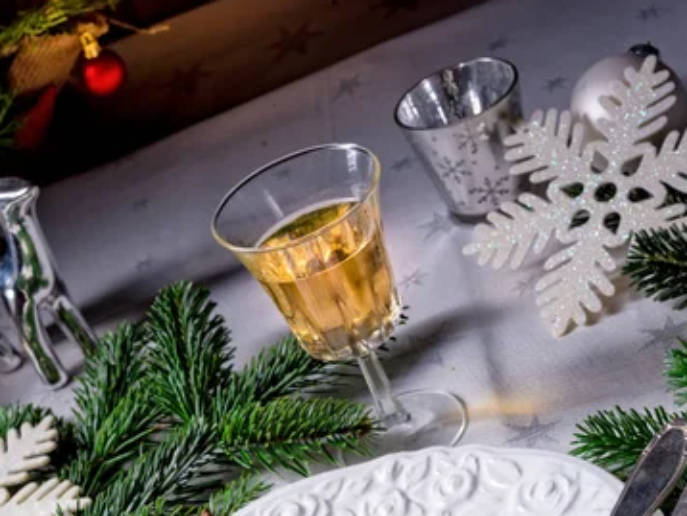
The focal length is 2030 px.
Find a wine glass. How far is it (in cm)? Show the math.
Pixel: (332, 271)
Edges: (271, 164), (428, 440)
Size in the image = sqrt((428 - 271)^2 + (440 - 164)^2) = 318 px
True size: about 14.5 cm
Depth = focal length * true size / size in the image = 2030 * 14.5 / 318 = 92.6 cm
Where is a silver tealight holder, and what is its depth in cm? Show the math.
Pixel: (465, 131)
Edges: (461, 62), (471, 219)
Size in the image = sqrt((471 - 461)^2 + (219 - 62)^2) = 157 px
True size: about 8.0 cm
Depth = focal length * true size / size in the image = 2030 * 8.0 / 157 = 103.4 cm
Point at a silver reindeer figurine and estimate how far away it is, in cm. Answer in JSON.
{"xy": [14, 275], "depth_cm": 108.5}
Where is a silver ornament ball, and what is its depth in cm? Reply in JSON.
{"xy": [615, 73], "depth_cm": 100.0}
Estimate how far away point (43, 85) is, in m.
1.27
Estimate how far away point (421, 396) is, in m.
0.97
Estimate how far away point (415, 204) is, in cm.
111.3
